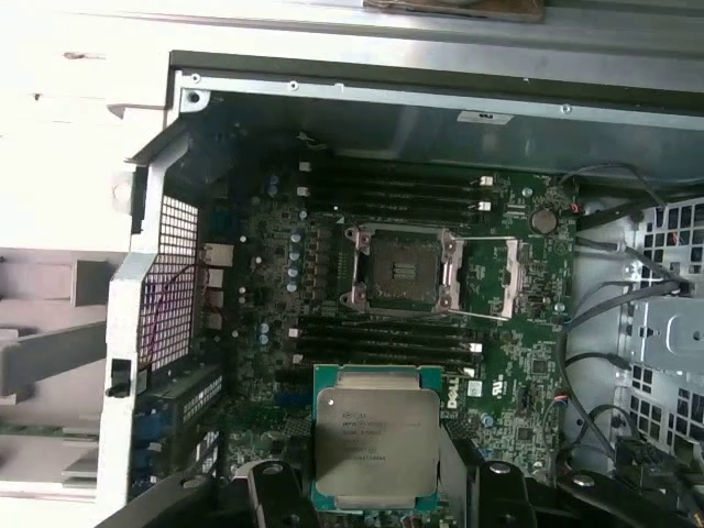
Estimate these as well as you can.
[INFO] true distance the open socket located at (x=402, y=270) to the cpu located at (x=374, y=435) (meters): 0.233
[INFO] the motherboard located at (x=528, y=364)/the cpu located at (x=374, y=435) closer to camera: cpu
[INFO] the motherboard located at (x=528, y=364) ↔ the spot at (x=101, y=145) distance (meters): 0.427
